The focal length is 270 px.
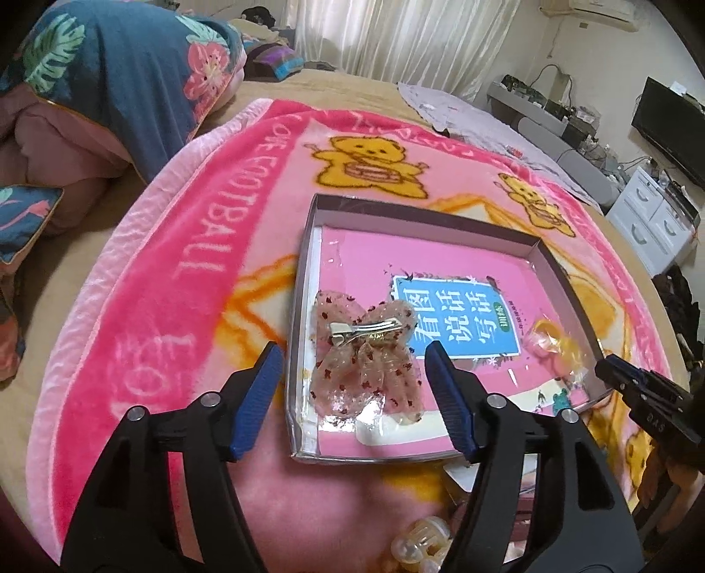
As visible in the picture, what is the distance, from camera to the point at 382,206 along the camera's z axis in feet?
0.889

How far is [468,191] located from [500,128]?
1.034 meters

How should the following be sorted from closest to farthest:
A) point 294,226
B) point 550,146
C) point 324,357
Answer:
point 324,357 < point 294,226 < point 550,146

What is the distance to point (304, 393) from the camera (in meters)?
0.162

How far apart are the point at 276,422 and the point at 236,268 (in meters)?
0.137

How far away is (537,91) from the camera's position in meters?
1.840

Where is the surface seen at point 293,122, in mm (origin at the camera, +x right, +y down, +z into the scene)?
(-106, -289, 429)

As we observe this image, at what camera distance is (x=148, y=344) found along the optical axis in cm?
16.3

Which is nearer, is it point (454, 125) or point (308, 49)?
point (454, 125)

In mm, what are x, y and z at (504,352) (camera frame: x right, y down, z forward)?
(141, 66, 215)

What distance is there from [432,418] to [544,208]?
551 millimetres

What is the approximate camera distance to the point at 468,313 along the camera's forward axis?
9.20 inches

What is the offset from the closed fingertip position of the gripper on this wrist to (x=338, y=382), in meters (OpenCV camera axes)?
(-0.007, 0.026, 0.024)

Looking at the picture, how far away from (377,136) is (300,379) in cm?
47.8

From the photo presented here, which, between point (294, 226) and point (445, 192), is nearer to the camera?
point (294, 226)

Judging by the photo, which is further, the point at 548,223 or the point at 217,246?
the point at 548,223

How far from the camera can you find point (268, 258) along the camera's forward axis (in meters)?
0.240

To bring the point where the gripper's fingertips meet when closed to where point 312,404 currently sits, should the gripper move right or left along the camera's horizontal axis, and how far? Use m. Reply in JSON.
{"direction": "left", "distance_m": 0.024}

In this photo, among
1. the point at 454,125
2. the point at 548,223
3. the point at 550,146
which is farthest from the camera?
the point at 550,146

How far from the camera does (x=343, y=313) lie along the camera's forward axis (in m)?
0.182

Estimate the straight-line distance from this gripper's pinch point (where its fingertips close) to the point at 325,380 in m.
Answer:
0.037

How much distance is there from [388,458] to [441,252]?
0.226 meters

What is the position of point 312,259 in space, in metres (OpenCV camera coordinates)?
(-0.036, -0.019, 0.247)

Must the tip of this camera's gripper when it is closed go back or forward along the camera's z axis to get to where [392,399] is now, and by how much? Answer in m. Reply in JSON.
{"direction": "forward", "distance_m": 0.030}

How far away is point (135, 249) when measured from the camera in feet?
0.694

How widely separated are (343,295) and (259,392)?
115 mm

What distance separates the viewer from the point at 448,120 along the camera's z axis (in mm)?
733
